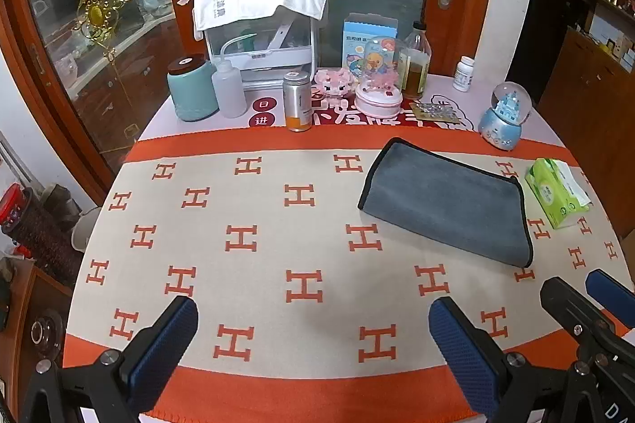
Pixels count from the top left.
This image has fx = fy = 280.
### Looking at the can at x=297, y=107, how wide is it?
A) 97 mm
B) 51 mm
B) 51 mm

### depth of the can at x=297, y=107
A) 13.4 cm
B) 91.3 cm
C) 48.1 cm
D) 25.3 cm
C) 48.1 cm

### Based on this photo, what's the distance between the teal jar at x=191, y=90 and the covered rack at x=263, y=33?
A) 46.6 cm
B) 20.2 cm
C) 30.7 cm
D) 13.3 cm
B) 20.2 cm

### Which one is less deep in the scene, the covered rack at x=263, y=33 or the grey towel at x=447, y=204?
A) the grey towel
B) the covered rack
A) the grey towel

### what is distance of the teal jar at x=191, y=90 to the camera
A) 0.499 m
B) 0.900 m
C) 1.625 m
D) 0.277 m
A) 0.499 m

